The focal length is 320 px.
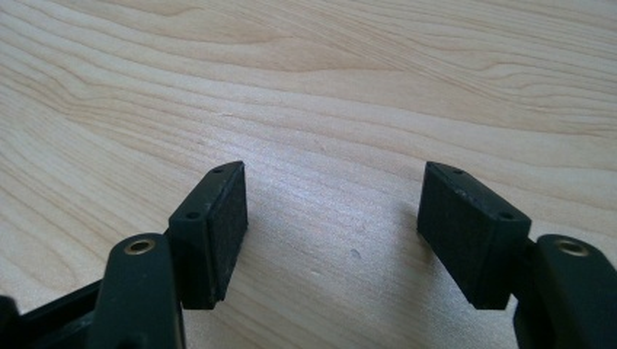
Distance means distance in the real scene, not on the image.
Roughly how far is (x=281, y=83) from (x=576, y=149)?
12.3 cm

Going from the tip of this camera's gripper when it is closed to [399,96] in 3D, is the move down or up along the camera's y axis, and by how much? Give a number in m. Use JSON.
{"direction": "up", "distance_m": 0.040}

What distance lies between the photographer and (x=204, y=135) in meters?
0.128

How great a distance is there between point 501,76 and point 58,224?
0.189m

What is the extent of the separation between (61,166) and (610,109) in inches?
8.85

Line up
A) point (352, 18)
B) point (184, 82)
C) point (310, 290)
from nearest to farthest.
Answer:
point (310, 290), point (184, 82), point (352, 18)

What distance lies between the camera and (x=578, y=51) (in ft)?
0.494

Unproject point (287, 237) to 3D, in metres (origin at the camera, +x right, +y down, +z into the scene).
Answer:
(-0.007, 0.021, 0.107)

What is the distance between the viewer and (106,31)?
6.25 inches

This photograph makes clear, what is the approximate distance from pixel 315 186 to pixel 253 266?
0.116 ft

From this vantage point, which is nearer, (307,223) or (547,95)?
(307,223)

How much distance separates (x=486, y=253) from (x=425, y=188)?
0.027 m

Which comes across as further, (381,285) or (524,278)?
(381,285)

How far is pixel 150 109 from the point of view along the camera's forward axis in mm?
134

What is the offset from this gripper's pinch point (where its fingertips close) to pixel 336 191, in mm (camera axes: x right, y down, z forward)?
(2, 0, 3)

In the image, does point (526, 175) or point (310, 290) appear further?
point (526, 175)

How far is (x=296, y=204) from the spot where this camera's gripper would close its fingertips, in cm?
1.4

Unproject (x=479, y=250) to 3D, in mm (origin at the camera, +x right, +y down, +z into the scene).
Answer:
(38, 17, 69)

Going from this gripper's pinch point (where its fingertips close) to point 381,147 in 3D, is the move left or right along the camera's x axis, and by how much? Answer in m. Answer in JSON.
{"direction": "right", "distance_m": 0.020}

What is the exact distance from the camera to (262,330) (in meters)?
0.093

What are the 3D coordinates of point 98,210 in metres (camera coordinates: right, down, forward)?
(-0.075, 0.013, 0.112)

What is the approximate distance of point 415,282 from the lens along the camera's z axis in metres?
0.100

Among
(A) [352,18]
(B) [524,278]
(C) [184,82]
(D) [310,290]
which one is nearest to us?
(B) [524,278]

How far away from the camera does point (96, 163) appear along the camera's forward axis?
0.398ft

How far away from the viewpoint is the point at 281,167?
12.0 centimetres

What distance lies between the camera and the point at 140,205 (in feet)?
0.370

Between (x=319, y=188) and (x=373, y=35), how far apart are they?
88 mm
